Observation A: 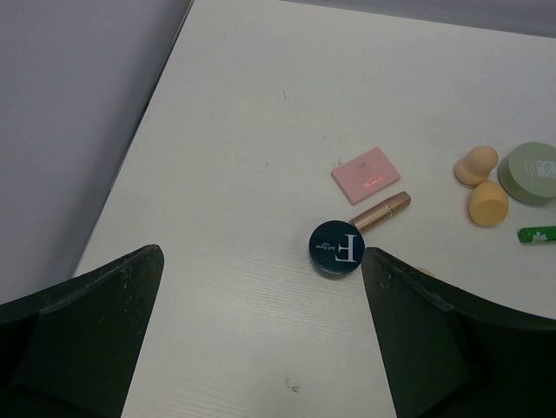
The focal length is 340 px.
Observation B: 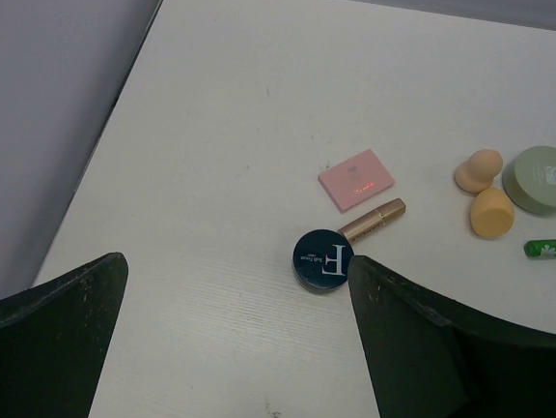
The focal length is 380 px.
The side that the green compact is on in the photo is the right.
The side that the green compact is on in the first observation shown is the right.
